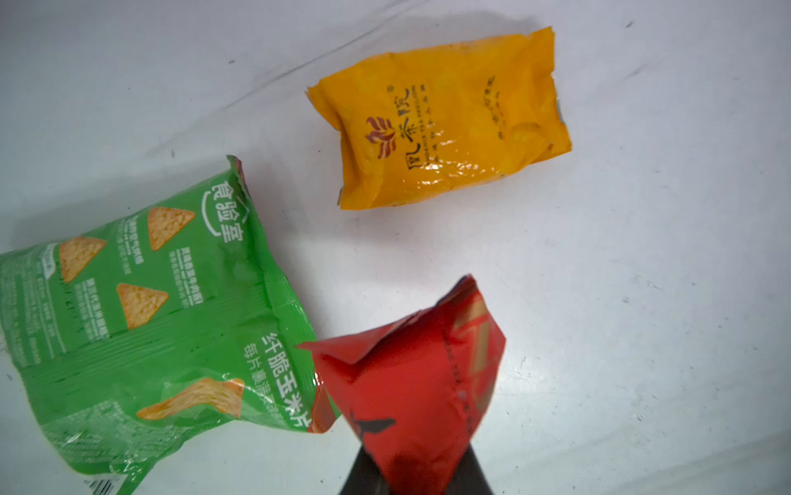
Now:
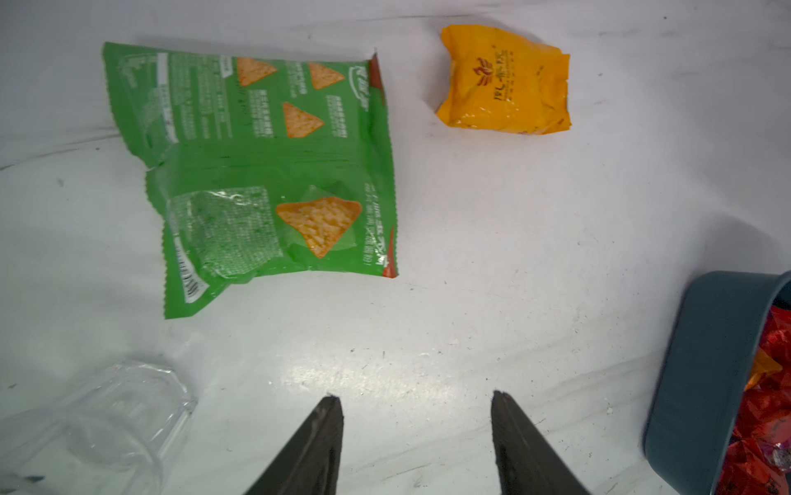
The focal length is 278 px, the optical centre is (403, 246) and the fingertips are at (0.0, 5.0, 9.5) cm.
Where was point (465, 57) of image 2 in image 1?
[350, 121]
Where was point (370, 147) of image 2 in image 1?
[256, 280]
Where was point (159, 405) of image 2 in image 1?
out of view
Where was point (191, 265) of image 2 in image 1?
[89, 475]
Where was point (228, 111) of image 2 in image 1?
[56, 321]
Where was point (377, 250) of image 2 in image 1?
[289, 413]
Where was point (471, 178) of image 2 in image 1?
[428, 257]
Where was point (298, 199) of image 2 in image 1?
[157, 399]
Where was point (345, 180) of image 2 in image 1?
[207, 362]
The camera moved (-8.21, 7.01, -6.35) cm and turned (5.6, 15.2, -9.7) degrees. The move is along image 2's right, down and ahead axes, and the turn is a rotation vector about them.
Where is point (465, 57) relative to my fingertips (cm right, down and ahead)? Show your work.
Match in image 1: (350, 121)
Lens distortion: small
Without the rotation = (350, 121) rotated by (-5.6, -15.2, 9.7) degrees = (293, 130)
Disparity in x = 293 - 465 = -172 px
Pixels from centre = 293 - 403 = -110 px
Depth = (focal length · move right - pixels from centre · move ahead) / disparity = (278 · (-8.21) - (-110) · (-6.35)) / (-172) = (-2282.38 - 698.5) / (-172) = -2980.88 / (-172) = 17.3 cm
Right of the camera ≈ 3.9 cm
Down from the camera ≈ -11.1 cm
Offset = (right, down, depth) - fingertips = (3.9, -11.1, 17.3) - (0.0, 5.0, 9.5) = (3.9, -16.1, 7.8) cm
Between the fingers? no
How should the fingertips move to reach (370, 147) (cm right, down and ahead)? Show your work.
Match in image 1: (256, 280)
Lens distortion: small
Without the rotation = (256, 280) rotated by (-5.6, -15.2, 9.7) degrees = (133, 280)
Disparity in x = 133 - 370 = -237 px
Pixels from centre = 133 - 403 = -270 px
Depth = (focal length · move right - pixels from centre · move ahead) / disparity = (278 · (-8.21) - (-270) · (-6.35)) / (-237) = (-2282.38 - 1714.5) / (-237) = -3996.88 / (-237) = 16.9 cm
Right of the camera ≈ -2.0 cm
Down from the camera ≈ -5.6 cm
Offset = (right, down, depth) - fingertips = (-2.0, -5.6, 16.9) - (0.0, 5.0, 9.5) = (-2.0, -10.6, 7.4) cm
Between the fingers? no
